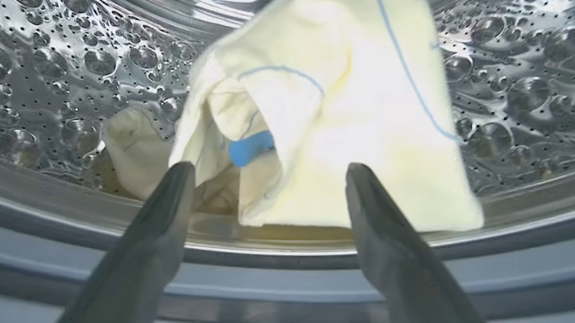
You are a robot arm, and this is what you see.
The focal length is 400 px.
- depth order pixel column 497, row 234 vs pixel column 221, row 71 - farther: pixel column 497, row 234
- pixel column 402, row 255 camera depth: 79mm
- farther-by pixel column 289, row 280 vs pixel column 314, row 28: 45mm
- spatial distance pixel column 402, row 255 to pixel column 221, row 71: 92mm
